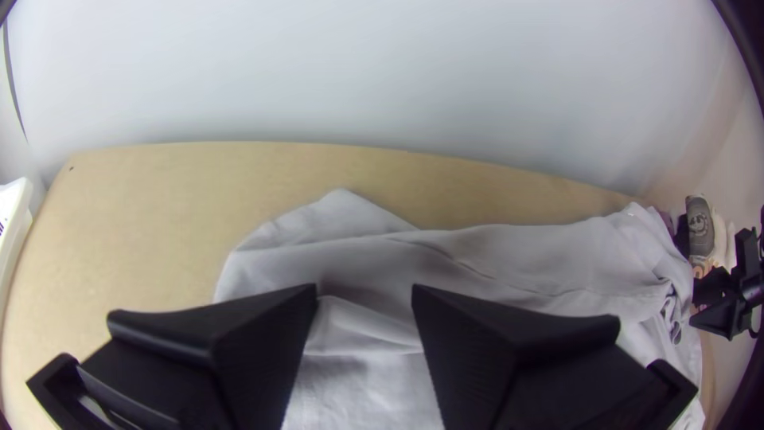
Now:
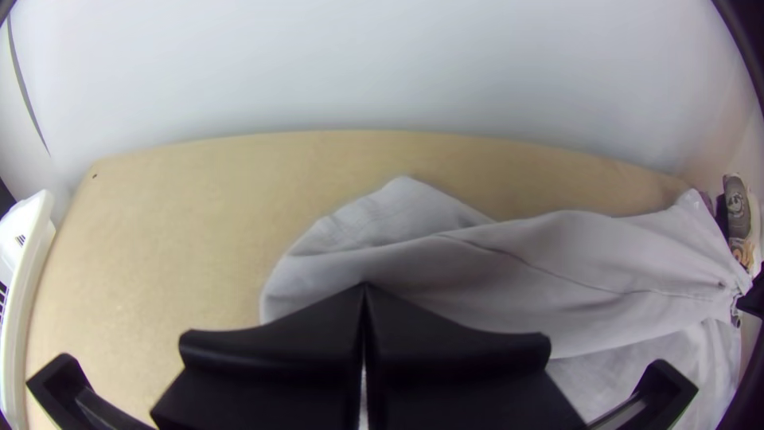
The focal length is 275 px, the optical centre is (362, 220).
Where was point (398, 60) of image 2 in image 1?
[357, 78]
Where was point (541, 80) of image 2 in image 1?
[496, 101]
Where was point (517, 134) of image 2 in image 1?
[469, 151]
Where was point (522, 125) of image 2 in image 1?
[474, 143]
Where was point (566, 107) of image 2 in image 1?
[520, 127]
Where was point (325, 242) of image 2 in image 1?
[269, 242]
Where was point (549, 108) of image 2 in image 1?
[503, 128]
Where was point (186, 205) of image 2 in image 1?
[154, 203]
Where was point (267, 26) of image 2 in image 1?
[240, 38]
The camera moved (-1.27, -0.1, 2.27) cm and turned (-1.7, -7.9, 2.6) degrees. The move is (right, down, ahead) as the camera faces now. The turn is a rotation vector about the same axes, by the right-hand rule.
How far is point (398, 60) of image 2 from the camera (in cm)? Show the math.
Match in image 1: (357, 78)
Lens distortion: too large to triangulate
Depth ≈ 26.2 cm
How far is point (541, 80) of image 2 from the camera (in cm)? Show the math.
Match in image 1: (496, 101)
Lens distortion: too large to triangulate
Depth ≈ 26.8 cm
